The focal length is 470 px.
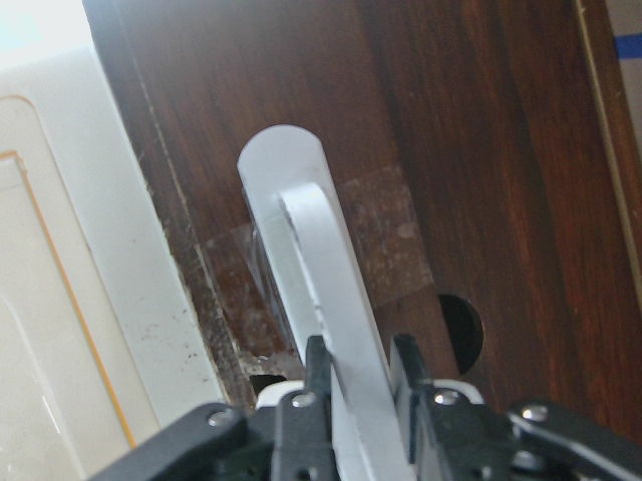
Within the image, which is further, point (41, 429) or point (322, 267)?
point (41, 429)

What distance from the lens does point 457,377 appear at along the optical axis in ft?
0.66

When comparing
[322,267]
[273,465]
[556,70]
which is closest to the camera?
[273,465]

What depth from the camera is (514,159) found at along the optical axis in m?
0.20

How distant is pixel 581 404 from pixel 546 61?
0.15 metres

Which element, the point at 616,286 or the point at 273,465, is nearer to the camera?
the point at 273,465

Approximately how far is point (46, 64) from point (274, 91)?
8.1cm

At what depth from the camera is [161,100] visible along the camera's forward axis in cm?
16.9

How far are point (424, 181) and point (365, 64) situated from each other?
0.170 ft

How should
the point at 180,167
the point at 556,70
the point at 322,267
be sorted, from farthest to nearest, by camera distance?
the point at 556,70 > the point at 180,167 > the point at 322,267

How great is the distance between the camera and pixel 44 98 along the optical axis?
0.547 feet

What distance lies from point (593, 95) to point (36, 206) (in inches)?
8.97

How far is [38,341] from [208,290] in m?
0.07

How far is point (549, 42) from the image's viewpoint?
19.6 centimetres

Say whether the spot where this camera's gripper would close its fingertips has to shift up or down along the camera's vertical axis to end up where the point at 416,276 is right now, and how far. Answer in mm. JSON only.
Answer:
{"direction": "up", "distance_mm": 23}

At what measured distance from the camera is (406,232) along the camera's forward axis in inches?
7.54

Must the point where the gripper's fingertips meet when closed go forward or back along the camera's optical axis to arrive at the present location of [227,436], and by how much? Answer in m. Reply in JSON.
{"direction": "back", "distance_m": 0.060}

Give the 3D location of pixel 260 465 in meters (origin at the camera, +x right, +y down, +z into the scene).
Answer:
(-0.015, 0.050, 0.102)

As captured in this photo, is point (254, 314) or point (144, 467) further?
point (254, 314)

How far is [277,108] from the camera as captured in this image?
0.581 ft

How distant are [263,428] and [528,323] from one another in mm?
143

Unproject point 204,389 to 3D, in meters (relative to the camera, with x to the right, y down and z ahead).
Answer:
(-0.050, 0.060, 0.187)

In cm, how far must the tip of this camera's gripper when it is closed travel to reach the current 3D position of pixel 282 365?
3.9

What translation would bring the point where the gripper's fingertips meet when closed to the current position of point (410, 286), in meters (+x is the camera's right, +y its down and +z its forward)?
(0.022, -0.019, 0.035)

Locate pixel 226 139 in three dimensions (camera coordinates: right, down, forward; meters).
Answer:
(-0.038, -0.037, 0.174)

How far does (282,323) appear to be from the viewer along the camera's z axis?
0.586 feet

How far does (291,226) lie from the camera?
0.478 feet
